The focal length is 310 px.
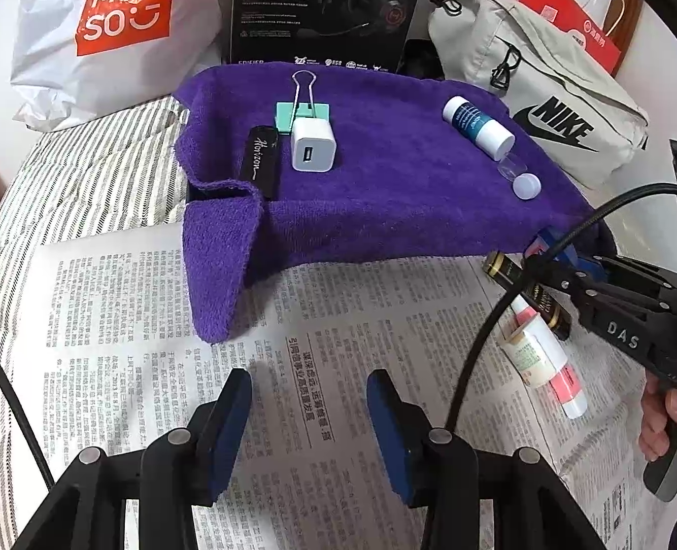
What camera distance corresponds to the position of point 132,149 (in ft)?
0.65

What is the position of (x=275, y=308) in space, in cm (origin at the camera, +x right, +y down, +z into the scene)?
(-3.0, 1.6, 14.5)

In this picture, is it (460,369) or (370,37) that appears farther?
(370,37)

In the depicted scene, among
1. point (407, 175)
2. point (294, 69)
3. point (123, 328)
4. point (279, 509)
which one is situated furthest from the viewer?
point (294, 69)

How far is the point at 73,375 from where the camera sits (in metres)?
0.10

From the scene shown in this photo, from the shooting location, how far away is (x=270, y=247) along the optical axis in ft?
0.45

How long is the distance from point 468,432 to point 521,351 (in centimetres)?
5.1

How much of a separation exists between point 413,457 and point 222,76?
11.80 inches

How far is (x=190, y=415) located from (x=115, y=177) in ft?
0.59

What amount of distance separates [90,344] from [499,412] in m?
0.21

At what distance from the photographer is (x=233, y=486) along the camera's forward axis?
9.5cm

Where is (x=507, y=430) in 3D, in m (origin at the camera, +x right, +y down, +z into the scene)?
(0.090, 0.077, 0.129)

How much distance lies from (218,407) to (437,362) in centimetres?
10.6

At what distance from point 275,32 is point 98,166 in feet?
0.78

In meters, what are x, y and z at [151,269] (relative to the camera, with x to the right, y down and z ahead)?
(-0.095, -0.004, 0.140)

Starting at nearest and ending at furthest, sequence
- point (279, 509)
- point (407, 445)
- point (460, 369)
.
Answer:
point (407, 445) < point (279, 509) < point (460, 369)

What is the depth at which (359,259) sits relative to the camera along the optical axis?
0.549 feet

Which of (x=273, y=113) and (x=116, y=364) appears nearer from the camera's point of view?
(x=116, y=364)

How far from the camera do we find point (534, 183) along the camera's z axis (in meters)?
0.24

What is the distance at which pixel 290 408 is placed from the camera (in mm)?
120

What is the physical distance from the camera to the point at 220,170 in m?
0.17

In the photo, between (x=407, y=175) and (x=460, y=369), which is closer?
(x=460, y=369)

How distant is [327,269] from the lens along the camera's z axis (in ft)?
0.54
